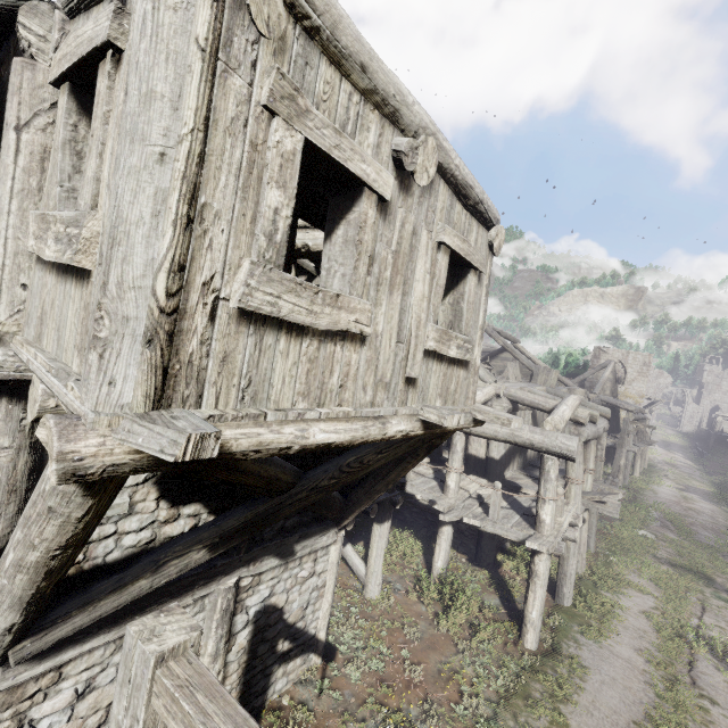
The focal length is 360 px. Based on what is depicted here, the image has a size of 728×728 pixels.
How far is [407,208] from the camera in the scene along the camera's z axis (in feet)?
11.7

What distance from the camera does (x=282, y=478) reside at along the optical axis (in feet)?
12.9

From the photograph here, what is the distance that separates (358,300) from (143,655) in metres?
2.63

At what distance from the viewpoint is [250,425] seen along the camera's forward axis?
7.82ft

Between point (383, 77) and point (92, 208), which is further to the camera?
point (383, 77)

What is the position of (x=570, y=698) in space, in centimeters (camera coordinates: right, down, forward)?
(391, 635, 689)

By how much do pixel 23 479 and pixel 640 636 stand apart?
12927mm

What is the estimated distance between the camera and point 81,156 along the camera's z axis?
2836 millimetres

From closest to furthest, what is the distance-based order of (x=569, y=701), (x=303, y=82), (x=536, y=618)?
1. (x=303, y=82)
2. (x=569, y=701)
3. (x=536, y=618)

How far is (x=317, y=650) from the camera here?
699 cm

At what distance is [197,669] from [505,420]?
13.9 feet

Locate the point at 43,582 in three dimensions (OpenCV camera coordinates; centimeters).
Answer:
(-218, 149, 247)

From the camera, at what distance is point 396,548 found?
10961 millimetres

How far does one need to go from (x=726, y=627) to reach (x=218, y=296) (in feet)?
51.5

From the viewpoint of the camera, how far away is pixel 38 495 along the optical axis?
2111mm

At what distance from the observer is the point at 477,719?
6484 mm

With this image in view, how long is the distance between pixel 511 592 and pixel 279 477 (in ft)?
31.3

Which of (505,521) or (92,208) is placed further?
(505,521)

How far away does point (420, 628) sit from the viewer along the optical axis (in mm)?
8383

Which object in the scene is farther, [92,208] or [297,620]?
[297,620]

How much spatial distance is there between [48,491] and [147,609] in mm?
3164

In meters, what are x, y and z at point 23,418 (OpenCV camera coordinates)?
(-2.91, 0.46, 3.11)

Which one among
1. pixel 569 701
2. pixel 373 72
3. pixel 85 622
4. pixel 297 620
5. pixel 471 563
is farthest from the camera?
pixel 471 563
